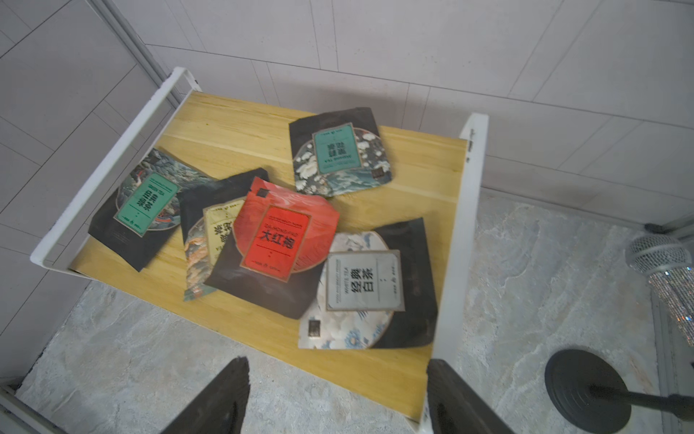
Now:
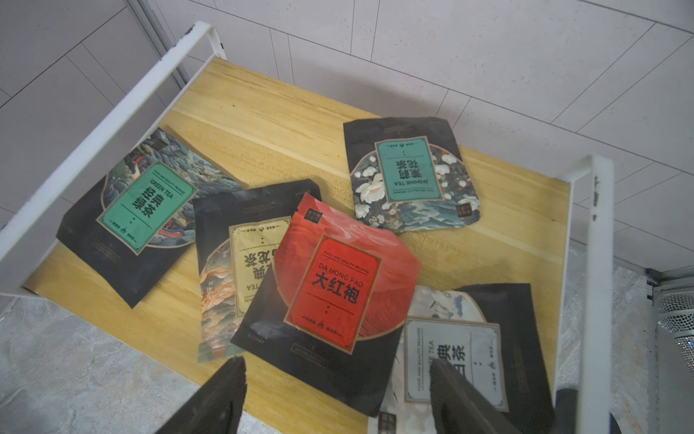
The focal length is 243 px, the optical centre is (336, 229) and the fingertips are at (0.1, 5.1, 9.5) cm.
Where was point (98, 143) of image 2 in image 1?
[110, 163]
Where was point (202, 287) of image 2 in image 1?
[186, 253]
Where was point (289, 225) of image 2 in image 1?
[245, 201]
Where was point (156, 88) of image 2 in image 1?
[145, 122]
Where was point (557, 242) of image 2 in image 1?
[455, 186]
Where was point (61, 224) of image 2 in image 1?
[91, 223]
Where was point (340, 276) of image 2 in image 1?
[280, 231]
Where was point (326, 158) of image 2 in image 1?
[275, 151]
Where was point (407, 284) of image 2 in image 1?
[329, 230]
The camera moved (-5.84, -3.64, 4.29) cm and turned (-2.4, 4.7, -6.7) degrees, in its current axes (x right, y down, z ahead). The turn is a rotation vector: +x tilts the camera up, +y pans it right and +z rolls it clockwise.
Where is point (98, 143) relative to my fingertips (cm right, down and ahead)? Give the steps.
Match in image 1: (110, 163)
Lens distortion: small
With the camera's turn undone = (110, 163) rotated by (2.4, -4.7, 6.7) degrees = (77, 116)
Parallax in y = 116 − 143 = -27 px
Pixels from centre = 116 − 229 = -113 px
Depth = (focal length × move down − pixels from centre × move ahead) ÷ parallax = (243 × (-3.64) − (-113) × 4.29) ÷ (-27) = (-884.52 − (-484.77)) ÷ (-27) = -399.75 ÷ (-27) = 14.8 cm
Right of the camera ≈ -14.5 cm
Down from the camera ≈ -5.0 cm
Offset = (right, down, depth) − fingertips = (-14.5, -5.0, 14.8) − (0.1, 5.1, 9.5) = (-14.6, -10.1, 5.3) cm
Between the fingers? no
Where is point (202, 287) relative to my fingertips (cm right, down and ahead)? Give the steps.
Match in image 1: (186, 253)
Lens distortion: small
With the camera's turn undone = (186, 253) rotated by (2.4, -4.7, 6.7) degrees = (156, 224)
Parallax in y = 224 − 287 = -63 px
Pixels from centre = 224 − 229 = -5 px
Depth = (focal length × move down − pixels from centre × move ahead) ÷ parallax = (243 × (-3.64) − (-5) × 4.29) ÷ (-63) = (-884.52 − (-21.45)) ÷ (-63) = -863.07 ÷ (-63) = 13.7 cm
Right of the camera ≈ -7.5 cm
Down from the camera ≈ 3.0 cm
Offset = (right, down, depth) − fingertips = (-7.5, 3.0, 13.7) − (0.1, 5.1, 9.5) = (-7.6, -2.1, 4.2) cm
Between the fingers? no
